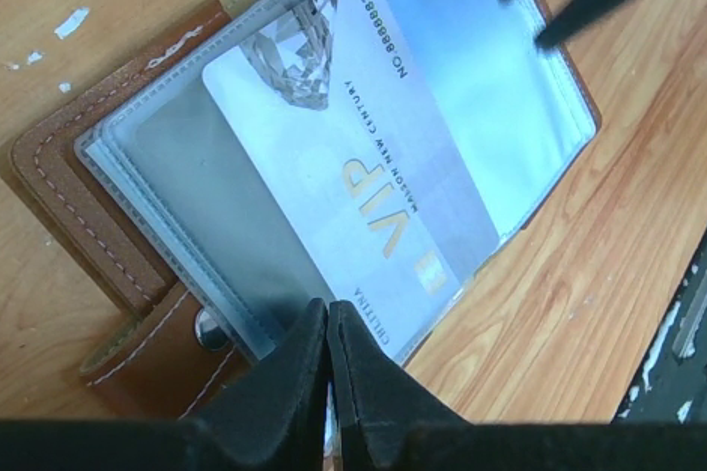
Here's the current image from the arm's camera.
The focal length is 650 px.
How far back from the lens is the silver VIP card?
Close to 15.1 cm.

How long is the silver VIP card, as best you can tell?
8.5 cm, roughly.

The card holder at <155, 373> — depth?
12.8 cm, roughly.

